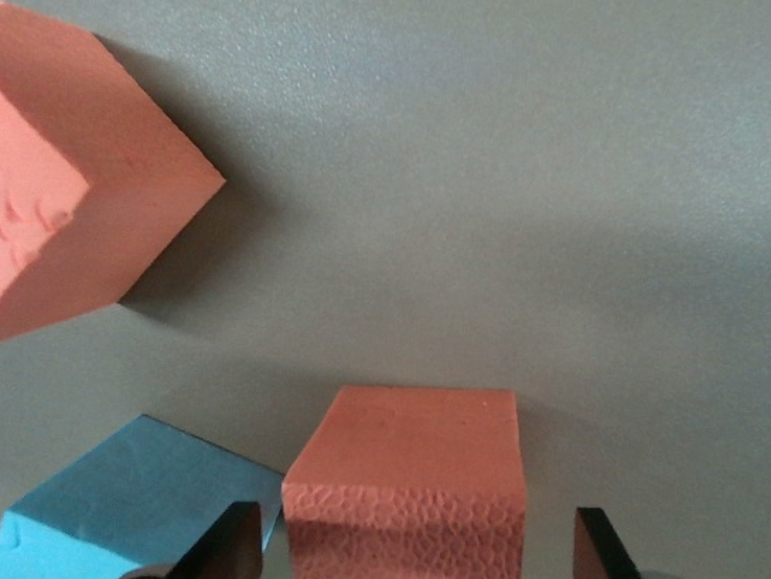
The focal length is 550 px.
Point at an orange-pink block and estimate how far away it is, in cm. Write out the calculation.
Pixel: (406, 499)
Opposite edges: (287, 524), (522, 524)
Apparent size = 522 - 287 = 235 px
True size: about 5.8 cm
Depth = focal length * true size / apparent size = 550 * 5.8 / 235 = 13.6 cm
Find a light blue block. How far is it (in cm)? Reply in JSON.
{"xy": [129, 507], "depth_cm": 16.4}
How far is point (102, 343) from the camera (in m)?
0.195
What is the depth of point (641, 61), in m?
0.156
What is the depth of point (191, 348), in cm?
19.3
